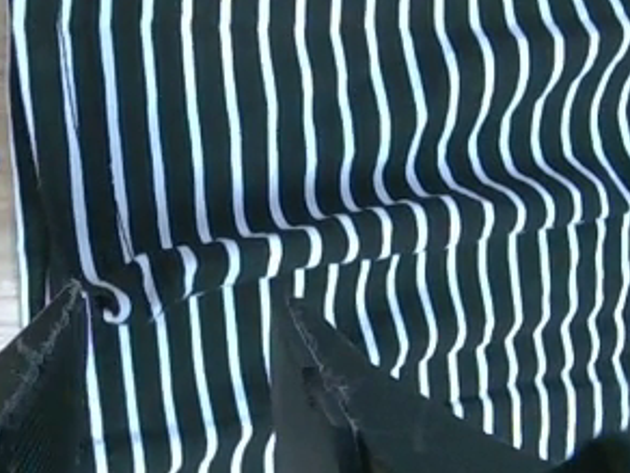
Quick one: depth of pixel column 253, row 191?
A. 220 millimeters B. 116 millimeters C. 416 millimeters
A.
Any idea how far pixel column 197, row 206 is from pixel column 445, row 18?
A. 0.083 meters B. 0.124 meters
A.
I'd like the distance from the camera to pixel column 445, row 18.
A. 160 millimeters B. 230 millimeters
B.
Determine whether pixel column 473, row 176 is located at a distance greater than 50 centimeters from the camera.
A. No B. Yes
A.
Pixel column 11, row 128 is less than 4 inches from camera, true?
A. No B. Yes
A.
